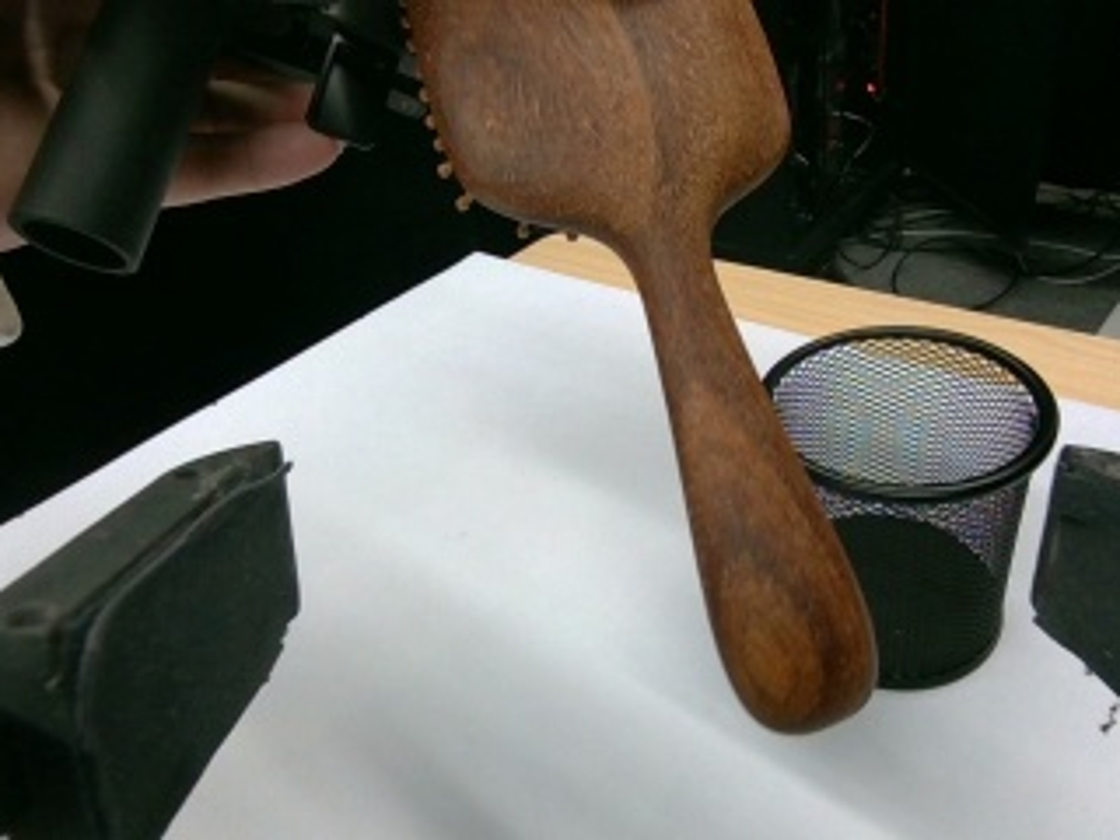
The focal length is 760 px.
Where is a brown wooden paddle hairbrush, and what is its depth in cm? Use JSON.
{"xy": [607, 103], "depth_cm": 15.5}
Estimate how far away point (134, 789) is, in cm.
6.2
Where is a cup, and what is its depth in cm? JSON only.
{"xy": [918, 411], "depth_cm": 28.1}
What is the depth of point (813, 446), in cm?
27.8
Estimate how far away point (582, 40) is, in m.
0.158
